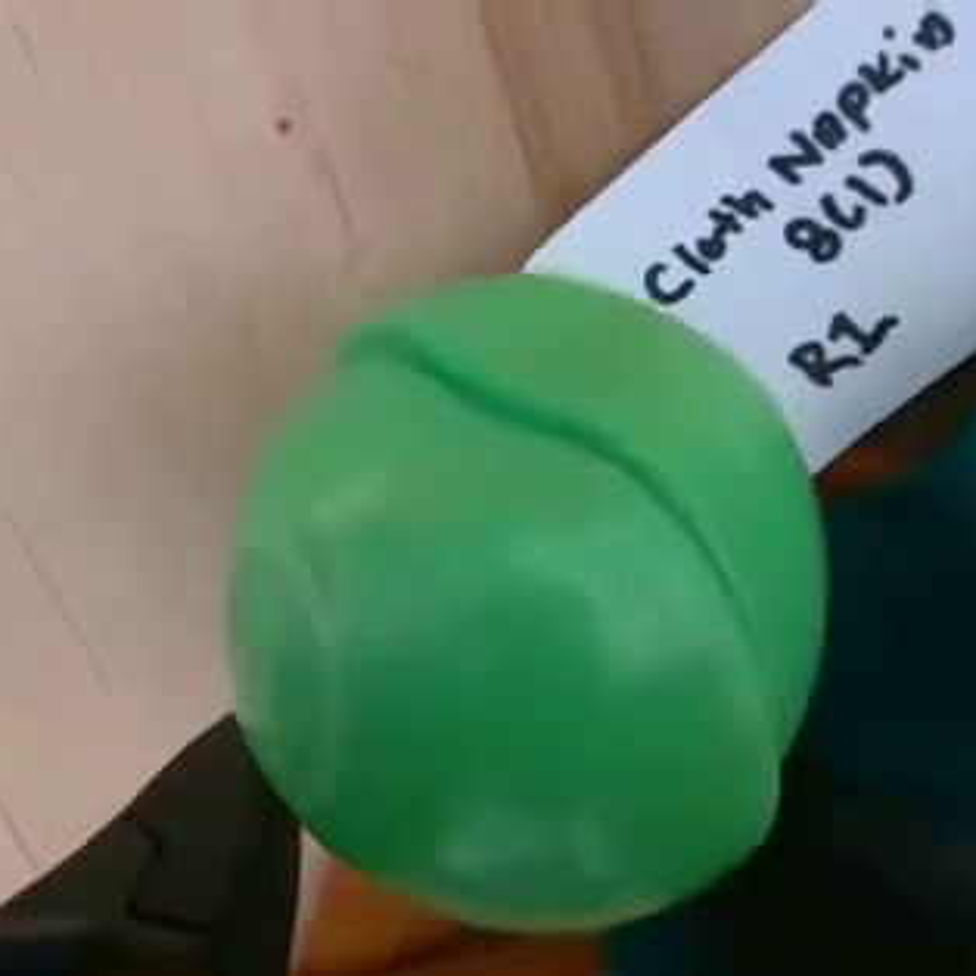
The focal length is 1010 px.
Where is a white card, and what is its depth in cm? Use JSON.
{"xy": [906, 153], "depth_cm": 9.2}
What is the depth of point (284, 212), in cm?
10.3
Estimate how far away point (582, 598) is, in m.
0.07
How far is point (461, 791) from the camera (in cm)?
7.0
